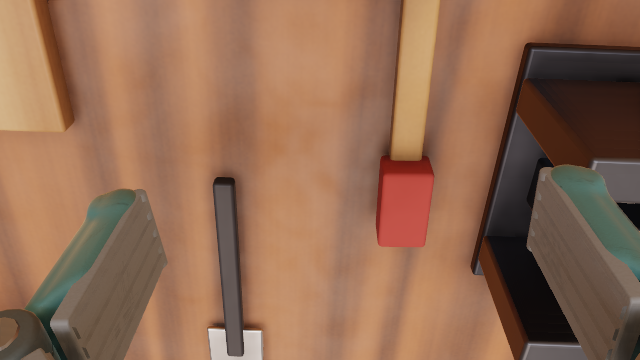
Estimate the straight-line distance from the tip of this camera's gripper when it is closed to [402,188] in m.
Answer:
0.094

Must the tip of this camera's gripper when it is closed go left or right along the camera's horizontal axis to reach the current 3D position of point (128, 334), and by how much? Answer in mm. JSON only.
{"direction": "left", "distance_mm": 48}

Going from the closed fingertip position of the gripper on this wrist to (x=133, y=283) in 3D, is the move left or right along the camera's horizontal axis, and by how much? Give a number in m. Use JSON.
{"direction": "left", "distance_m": 0.049}

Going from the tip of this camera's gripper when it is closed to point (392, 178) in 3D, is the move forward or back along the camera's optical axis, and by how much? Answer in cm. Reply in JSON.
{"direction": "forward", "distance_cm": 8.6}

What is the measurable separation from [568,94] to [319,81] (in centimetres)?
9.7

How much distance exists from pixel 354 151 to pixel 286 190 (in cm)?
3.9

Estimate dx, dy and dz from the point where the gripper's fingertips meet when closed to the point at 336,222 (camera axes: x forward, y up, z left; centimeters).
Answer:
(12.6, -1.2, -0.3)

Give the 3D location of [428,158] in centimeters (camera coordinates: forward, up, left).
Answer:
(23.4, 1.0, -4.8)

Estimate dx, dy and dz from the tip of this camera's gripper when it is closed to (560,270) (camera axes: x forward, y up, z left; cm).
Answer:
(-2.0, -1.1, -4.8)

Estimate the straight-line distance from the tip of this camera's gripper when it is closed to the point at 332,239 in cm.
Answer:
13.4

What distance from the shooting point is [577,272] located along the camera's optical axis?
0.108 m

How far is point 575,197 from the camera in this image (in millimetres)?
114

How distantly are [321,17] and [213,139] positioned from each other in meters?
0.074

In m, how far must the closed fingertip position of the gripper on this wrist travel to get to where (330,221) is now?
0.127

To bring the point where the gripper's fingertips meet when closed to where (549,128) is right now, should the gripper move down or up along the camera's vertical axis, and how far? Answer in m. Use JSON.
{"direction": "up", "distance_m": 0.027}

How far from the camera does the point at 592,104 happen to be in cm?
18.9

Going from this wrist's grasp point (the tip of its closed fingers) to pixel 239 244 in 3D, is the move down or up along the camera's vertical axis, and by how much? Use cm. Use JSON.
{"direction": "down", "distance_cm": 2.4}

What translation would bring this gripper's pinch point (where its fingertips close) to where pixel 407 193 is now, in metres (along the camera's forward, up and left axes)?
(0.090, 0.003, -0.032)

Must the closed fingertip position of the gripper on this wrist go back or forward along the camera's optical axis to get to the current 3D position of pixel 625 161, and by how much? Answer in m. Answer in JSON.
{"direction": "forward", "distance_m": 0.020}

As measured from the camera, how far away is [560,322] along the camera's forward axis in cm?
20.7
